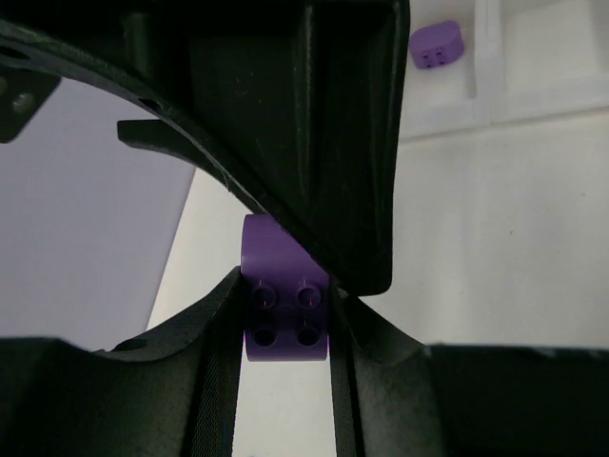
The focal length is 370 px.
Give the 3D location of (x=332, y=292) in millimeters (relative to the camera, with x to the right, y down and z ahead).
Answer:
(9, 19, 116)

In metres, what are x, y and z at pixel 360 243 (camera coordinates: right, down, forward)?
(0.016, 0.004, 0.107)

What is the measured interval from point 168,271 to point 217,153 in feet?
1.813

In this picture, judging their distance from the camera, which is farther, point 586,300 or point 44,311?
point 44,311

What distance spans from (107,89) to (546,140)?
412 mm

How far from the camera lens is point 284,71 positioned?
0.098m

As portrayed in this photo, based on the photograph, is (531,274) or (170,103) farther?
(531,274)

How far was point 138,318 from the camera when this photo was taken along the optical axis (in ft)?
1.882

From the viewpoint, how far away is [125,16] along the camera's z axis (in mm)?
84

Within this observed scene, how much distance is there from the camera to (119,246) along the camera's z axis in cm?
55.1

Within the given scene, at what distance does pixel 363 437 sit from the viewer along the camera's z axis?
0.068 meters

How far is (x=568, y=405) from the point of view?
31mm

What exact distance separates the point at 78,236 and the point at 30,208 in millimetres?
66

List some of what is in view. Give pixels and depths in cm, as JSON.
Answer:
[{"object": "purple brick", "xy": [286, 304], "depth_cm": 13.5}]

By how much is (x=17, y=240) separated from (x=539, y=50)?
0.643 meters

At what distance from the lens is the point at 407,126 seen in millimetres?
424

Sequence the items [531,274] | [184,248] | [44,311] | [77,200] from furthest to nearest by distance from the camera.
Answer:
1. [184,248]
2. [77,200]
3. [44,311]
4. [531,274]

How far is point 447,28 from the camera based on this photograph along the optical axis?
0.447 metres
